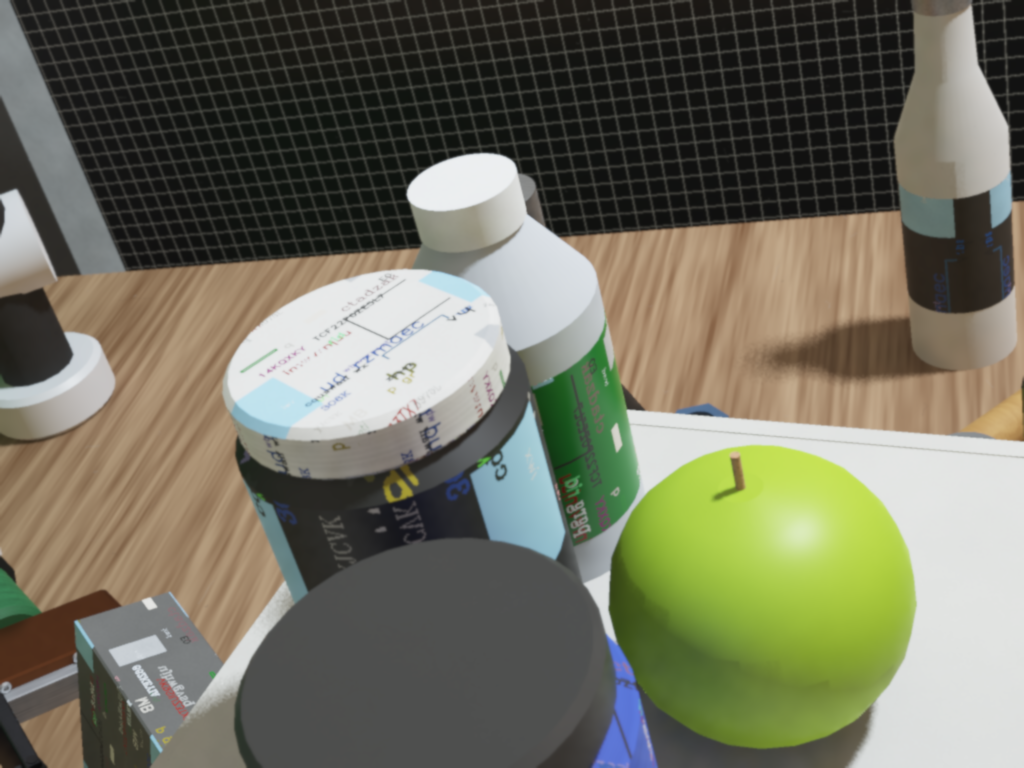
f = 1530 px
The estimated depth of the spot at x=529, y=689 from the camera is 27.3 centimeters.
Measured point to point, the spot at x=437, y=657 and the bottle at x=955, y=198 are 61.4 centimeters apart.
The picture puts the bottle at x=955, y=198 at a depth of 82.3 centimeters.
